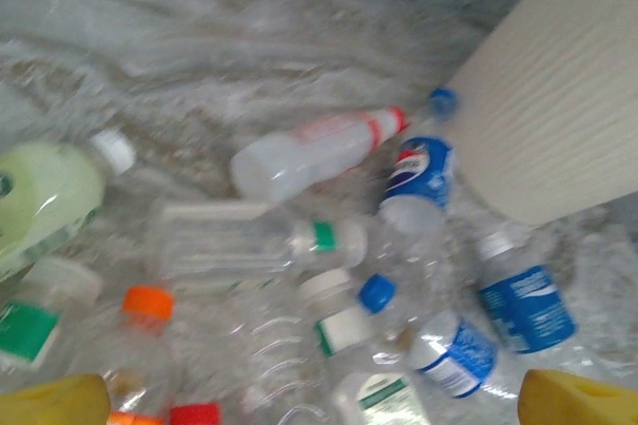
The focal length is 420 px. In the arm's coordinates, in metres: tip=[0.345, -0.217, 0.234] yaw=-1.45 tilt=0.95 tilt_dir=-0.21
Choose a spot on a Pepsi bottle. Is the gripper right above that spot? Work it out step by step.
Pepsi bottle: pixel (419, 176)
Where the gripper would land: (187, 417)
Offset right in the picture ≈ 0.179 m
Offset up in the picture ≈ 0.201 m
Picture right, in the arm's axes = (cos(yaw), sin(yaw)) = (cos(-1.45), sin(-1.45)) = (0.121, -0.993)
Picture up, in the arm's axes = (-sin(yaw), cos(yaw)) = (0.993, 0.121)
Move = offset right * picture right + offset up * picture up = 0.179 * (0.121, -0.993) + 0.201 * (0.993, 0.121) = (0.221, -0.153) m
New position = tip + move = (0.345, -0.217) + (0.221, -0.153) = (0.566, -0.370) m
Distance to move = sqrt(0.221^2 + (-0.153)^2) = 0.269 m
Lined up (within 0.02 m)? 0.269 >= 0.02, so no
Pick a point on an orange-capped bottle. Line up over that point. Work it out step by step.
Orange-capped bottle: pixel (138, 345)
Where the gripper would land: (187, 417)
Offset right in the picture ≈ -0.033 m
Offset up in the picture ≈ 0.038 m
Picture right, in the arm's axes = (cos(yaw), sin(yaw)) = (cos(-1.45), sin(-1.45)) = (0.121, -0.993)
Picture up, in the arm's axes = (-sin(yaw), cos(yaw)) = (0.993, 0.121)
Move = offset right * picture right + offset up * picture up = -0.033 * (0.121, -0.993) + 0.038 * (0.993, 0.121) = (0.034, 0.037) m
New position = tip + move = (0.345, -0.217) + (0.034, 0.037) = (0.379, -0.180) m
Distance to move = sqrt(0.034^2 + 0.037^2) = 0.050 m
Lined up already (within 0.02 m)? 0.050 >= 0.02, so no
